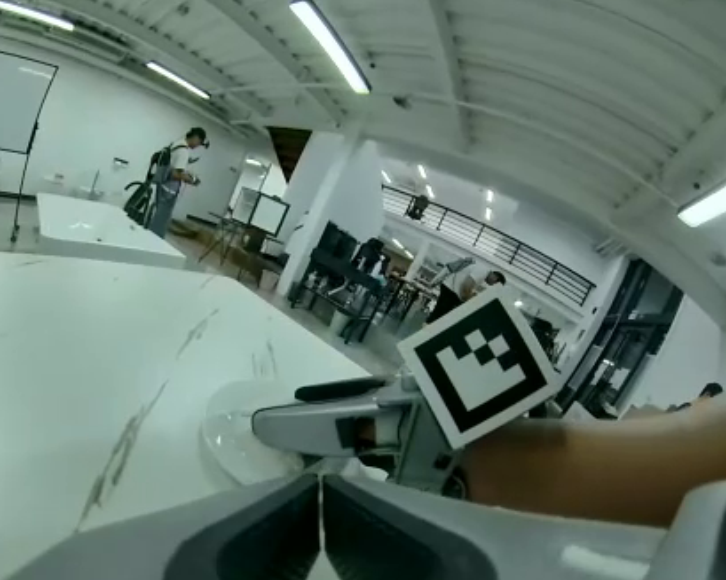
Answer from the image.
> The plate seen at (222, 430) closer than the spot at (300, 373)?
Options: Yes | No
Yes
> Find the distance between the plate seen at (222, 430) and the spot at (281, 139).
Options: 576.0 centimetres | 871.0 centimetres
576.0 centimetres
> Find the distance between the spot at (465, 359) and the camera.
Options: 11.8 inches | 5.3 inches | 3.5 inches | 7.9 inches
5.3 inches
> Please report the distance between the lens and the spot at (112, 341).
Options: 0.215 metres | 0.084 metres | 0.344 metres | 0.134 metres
0.215 metres
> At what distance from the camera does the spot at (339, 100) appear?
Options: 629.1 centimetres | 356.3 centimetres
356.3 centimetres
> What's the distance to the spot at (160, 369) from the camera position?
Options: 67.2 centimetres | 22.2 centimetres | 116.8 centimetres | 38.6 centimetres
22.2 centimetres
